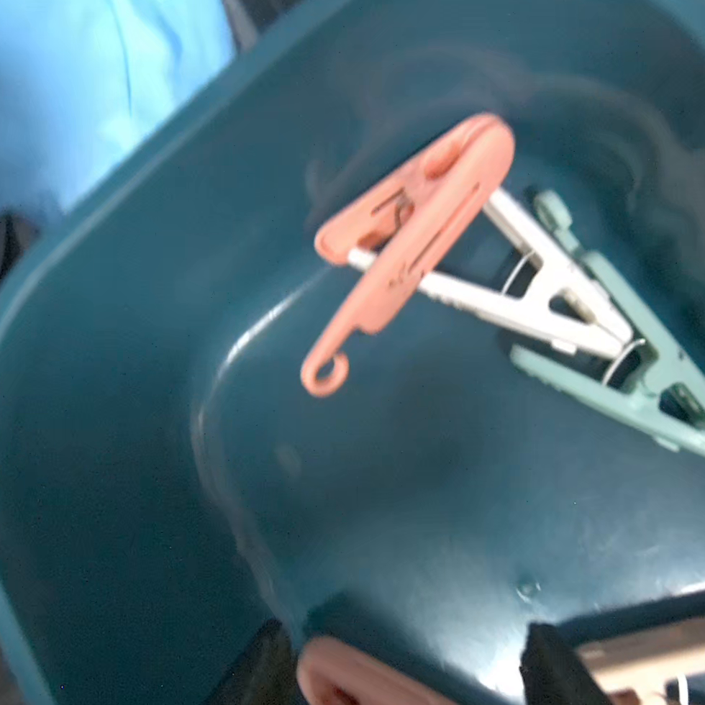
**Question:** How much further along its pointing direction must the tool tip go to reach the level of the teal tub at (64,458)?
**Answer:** About 2.6cm

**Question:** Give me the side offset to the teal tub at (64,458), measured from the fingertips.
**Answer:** Left 8.0cm

